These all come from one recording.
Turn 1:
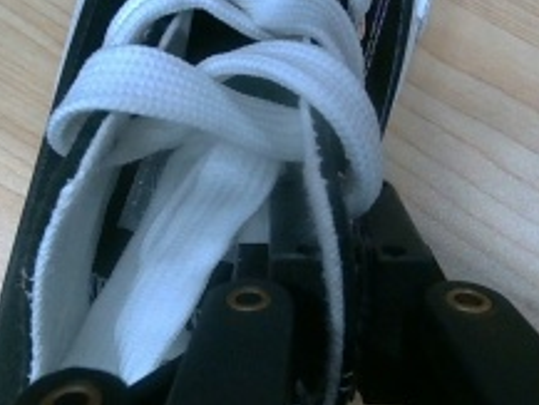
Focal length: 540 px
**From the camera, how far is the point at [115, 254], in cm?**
The point at [115, 254] sits about 9.9 centimeters away.

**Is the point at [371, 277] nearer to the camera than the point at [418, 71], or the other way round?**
That would be the point at [371, 277].

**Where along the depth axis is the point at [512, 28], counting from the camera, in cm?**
Somewhere near 16.3 centimeters.

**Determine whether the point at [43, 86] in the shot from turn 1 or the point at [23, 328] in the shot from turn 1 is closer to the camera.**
The nearer one is the point at [23, 328] in the shot from turn 1.

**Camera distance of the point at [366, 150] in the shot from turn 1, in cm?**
Somewhere near 9.1 centimeters.

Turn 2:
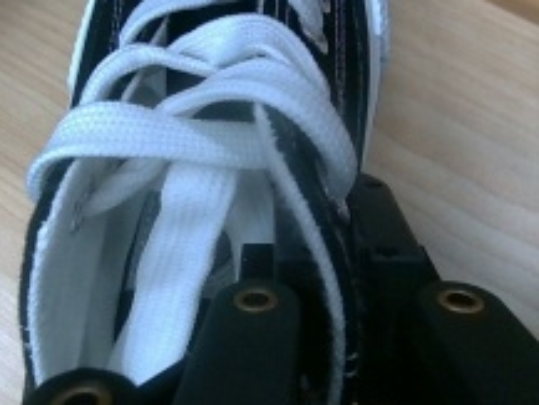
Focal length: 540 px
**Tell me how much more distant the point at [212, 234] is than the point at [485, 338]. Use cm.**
2.7 centimeters farther.

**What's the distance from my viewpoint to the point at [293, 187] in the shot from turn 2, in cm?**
8.5 centimeters or so.

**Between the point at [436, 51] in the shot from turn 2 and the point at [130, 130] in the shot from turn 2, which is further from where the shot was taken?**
the point at [436, 51] in the shot from turn 2

